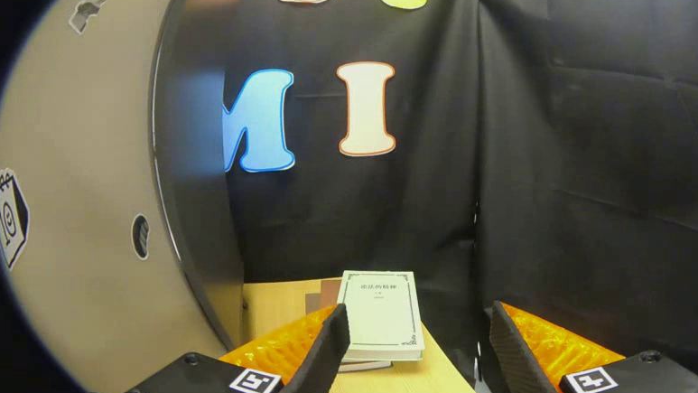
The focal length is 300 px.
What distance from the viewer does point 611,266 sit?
1.473 feet

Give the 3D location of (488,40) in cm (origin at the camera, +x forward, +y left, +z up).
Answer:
(69.7, -40.3, 55.8)

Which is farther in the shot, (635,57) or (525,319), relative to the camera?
(635,57)

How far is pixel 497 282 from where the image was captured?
74.0cm

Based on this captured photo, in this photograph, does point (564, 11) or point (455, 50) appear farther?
point (455, 50)

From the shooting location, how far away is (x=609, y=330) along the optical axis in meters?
0.427

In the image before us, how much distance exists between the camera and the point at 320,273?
879 mm

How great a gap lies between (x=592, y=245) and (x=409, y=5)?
38.70 inches

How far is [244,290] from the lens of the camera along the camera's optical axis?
0.777 m

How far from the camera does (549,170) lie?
60.4 cm

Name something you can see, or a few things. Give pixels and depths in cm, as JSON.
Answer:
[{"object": "book", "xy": [381, 313], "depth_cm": 52.6}]

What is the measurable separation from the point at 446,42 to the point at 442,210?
608mm

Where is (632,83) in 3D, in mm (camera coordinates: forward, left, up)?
(360, -611, 296)

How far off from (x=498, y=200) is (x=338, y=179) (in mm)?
460

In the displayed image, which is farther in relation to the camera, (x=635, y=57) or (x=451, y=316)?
(x=451, y=316)

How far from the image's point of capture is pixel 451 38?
741 millimetres

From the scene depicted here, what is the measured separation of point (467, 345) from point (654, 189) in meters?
0.964

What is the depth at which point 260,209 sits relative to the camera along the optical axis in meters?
0.793
